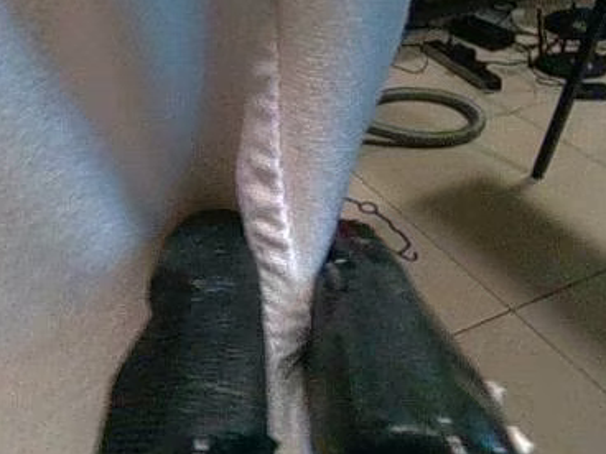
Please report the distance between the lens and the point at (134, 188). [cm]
The camera is 8.3 cm from the point at (134, 188).
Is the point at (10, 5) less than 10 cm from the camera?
yes
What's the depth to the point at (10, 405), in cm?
The depth is 10.3 cm.
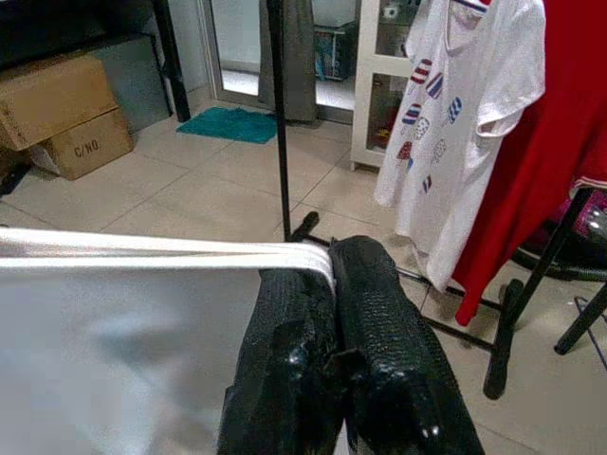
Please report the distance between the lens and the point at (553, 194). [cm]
The camera is 61.9 cm from the point at (553, 194).
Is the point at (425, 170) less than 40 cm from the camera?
no
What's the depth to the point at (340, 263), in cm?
The depth is 7.9 cm.
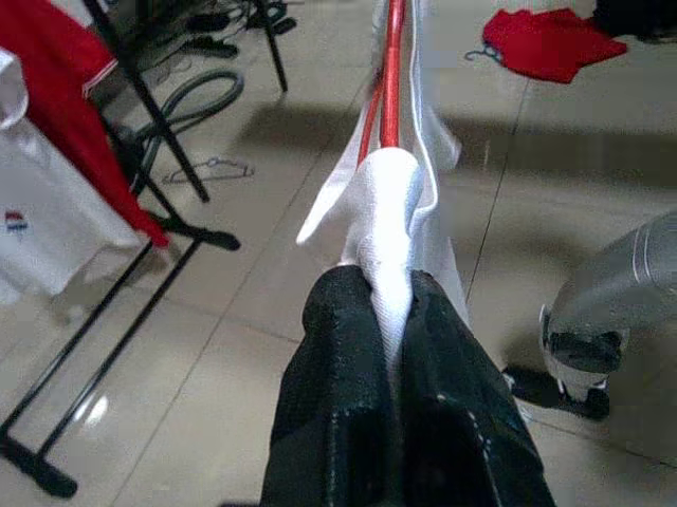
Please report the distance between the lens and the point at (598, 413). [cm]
The camera is 79.6 cm from the point at (598, 413).
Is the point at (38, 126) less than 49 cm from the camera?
no
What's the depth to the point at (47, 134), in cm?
The depth is 76.2 cm.
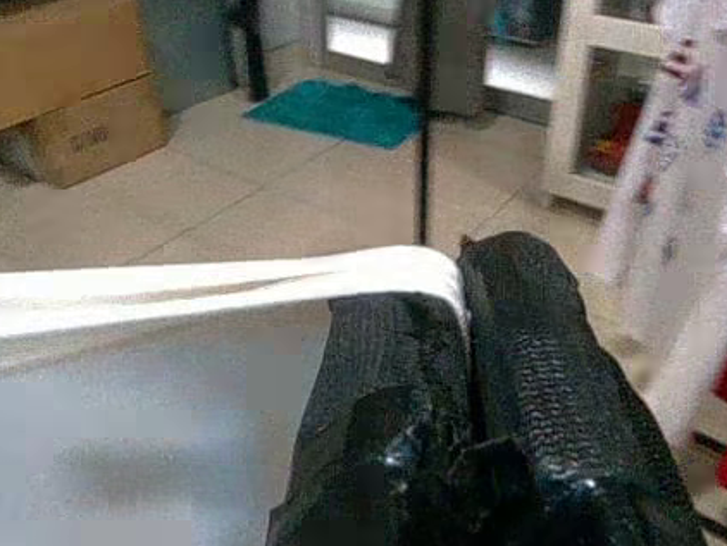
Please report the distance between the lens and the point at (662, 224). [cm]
The camera is 83.6 cm from the point at (662, 224).
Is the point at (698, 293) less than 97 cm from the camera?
yes
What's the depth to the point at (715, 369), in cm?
The depth is 75.4 cm.
